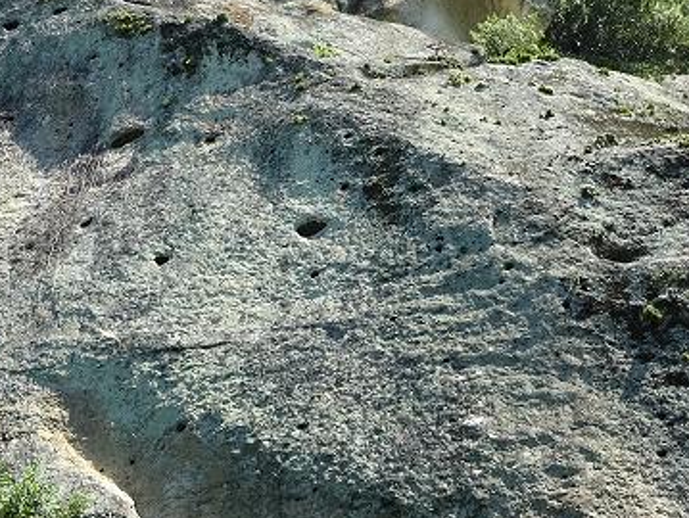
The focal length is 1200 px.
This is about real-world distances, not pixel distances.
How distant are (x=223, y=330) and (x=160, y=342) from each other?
2.49 feet

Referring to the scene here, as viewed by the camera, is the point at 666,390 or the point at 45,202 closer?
the point at 666,390

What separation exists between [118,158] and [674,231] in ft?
25.8

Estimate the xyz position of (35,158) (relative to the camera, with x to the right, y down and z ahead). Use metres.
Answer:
(-4.54, -1.48, 17.55)

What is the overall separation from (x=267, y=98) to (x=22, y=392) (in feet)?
18.7

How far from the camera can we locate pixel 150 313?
14.4 m

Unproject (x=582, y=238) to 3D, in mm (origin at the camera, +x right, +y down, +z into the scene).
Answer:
(2698, -228, 13728)

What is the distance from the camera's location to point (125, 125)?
57.6 ft

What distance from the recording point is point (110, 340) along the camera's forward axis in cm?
1422

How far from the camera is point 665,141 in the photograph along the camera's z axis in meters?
15.2

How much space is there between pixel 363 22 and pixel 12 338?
8825mm

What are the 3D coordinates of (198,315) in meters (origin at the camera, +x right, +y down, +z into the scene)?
(-1.73, 0.67, 14.23)

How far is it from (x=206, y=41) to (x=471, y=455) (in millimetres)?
9007

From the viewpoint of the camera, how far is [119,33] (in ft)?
61.7

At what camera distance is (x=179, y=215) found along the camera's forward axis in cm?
1573

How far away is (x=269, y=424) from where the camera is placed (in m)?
12.7

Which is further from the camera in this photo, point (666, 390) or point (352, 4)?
point (352, 4)

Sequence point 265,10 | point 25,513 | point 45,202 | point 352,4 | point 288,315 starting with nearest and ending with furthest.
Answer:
point 25,513, point 288,315, point 45,202, point 265,10, point 352,4

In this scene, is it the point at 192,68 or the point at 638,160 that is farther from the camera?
the point at 192,68

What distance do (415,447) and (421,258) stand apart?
2.77m

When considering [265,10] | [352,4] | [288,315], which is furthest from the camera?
[352,4]

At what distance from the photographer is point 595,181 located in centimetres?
1463

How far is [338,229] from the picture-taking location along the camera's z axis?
1490 centimetres
